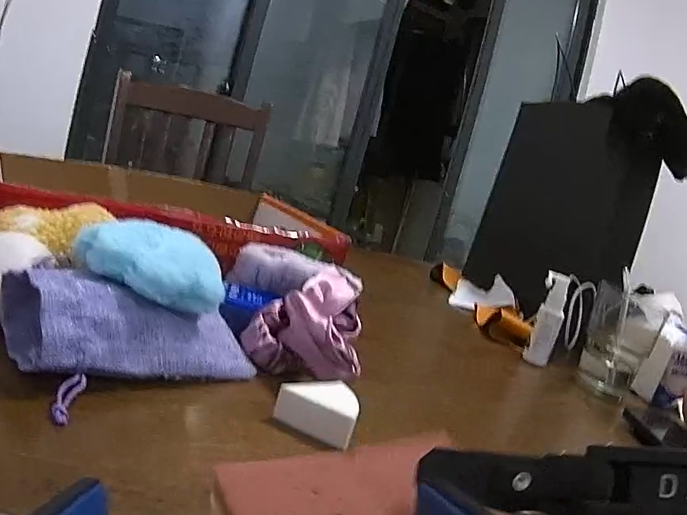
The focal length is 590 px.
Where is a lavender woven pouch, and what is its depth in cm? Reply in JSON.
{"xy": [68, 319], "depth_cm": 26.9}
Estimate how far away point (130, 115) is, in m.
1.374
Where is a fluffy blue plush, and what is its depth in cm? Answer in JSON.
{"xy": [159, 263], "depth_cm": 30.3}
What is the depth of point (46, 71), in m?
1.788
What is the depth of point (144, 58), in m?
2.002
